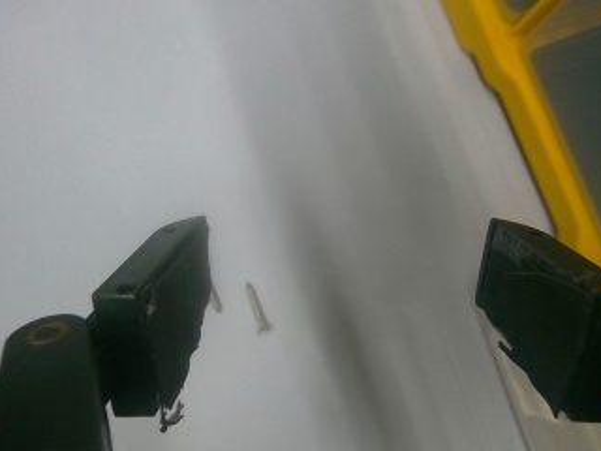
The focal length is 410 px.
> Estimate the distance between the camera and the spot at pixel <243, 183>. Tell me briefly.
Roughly 20.4 centimetres from the viewpoint.
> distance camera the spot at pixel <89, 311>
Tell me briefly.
Approximately 18.9 centimetres.
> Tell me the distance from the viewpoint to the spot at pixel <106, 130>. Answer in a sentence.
It's 20.1 centimetres away.
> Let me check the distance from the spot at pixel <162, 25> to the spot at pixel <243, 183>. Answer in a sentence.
My estimate is 9.3 centimetres.
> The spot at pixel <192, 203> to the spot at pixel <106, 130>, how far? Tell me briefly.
roughly 5.6 centimetres
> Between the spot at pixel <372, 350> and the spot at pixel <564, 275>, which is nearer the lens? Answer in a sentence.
It's the spot at pixel <564, 275>.
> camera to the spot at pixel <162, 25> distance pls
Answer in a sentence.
The spot at pixel <162, 25> sits about 21.1 centimetres away.
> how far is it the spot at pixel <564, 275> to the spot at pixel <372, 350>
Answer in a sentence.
They're about 13.6 centimetres apart.
